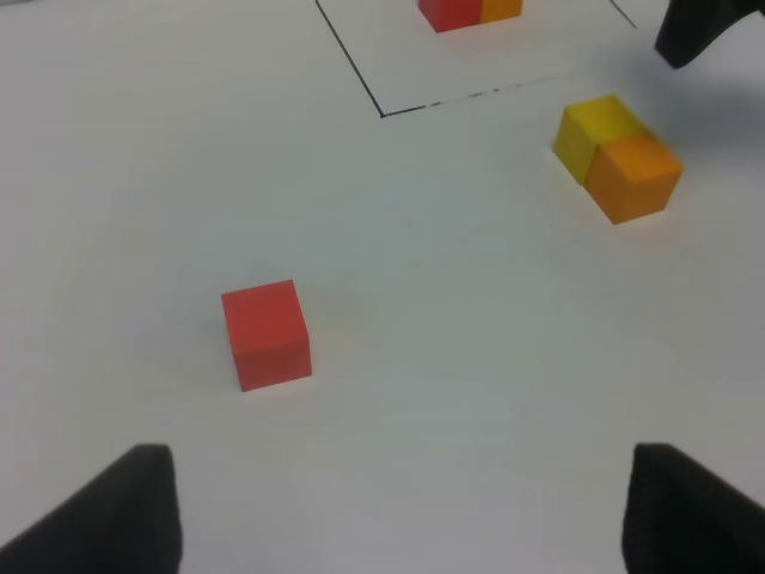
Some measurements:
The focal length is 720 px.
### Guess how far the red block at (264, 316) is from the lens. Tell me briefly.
38.6cm or so.

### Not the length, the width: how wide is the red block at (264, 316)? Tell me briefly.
Looks like 3.9cm.

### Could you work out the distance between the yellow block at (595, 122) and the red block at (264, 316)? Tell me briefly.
Looks like 25.8cm.

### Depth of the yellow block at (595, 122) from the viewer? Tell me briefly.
48.4cm or so.

